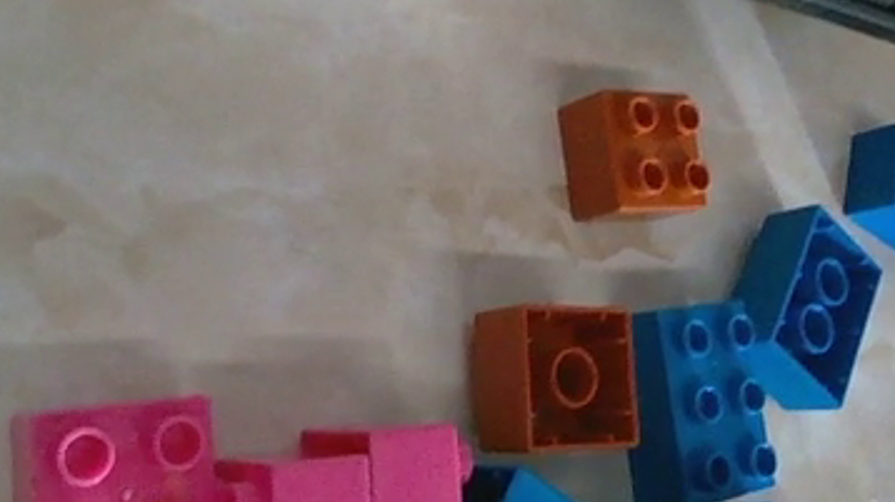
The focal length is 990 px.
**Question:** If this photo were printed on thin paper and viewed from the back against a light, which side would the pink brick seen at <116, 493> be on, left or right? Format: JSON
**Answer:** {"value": "right"}

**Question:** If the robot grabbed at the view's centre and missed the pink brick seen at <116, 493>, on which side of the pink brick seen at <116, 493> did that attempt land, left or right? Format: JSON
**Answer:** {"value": "right"}

